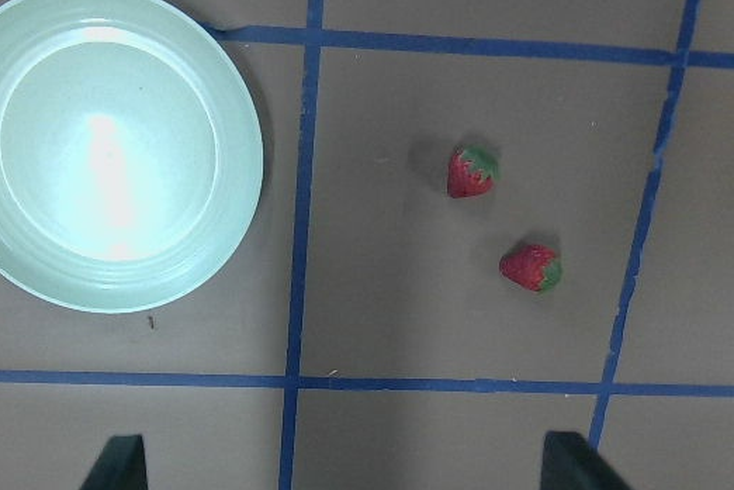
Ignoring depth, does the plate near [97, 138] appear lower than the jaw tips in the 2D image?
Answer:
no
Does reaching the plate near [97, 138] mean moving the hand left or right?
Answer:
left
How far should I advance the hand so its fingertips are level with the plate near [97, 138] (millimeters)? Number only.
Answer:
271
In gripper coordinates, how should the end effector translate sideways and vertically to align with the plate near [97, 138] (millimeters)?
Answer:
left 141, then up 78
